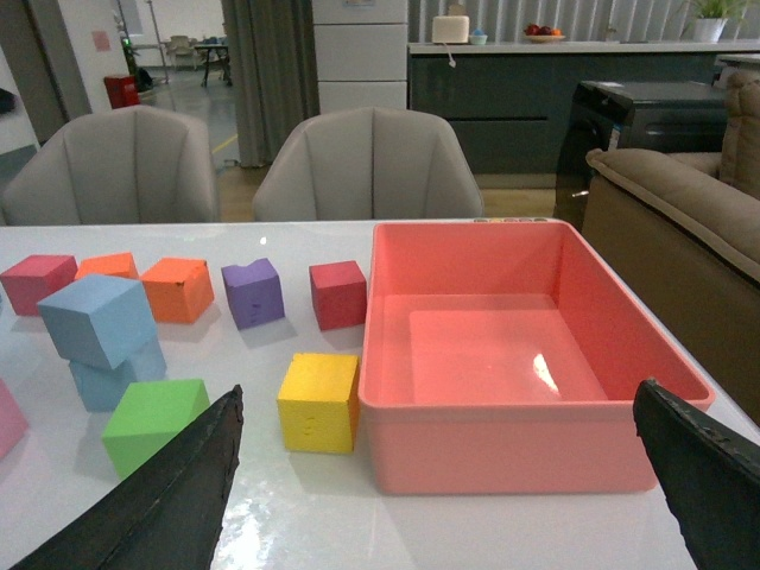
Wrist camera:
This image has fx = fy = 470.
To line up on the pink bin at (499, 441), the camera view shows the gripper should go down.
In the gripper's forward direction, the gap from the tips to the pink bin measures 6.5 inches.
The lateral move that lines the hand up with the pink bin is 3.0 inches to the right.
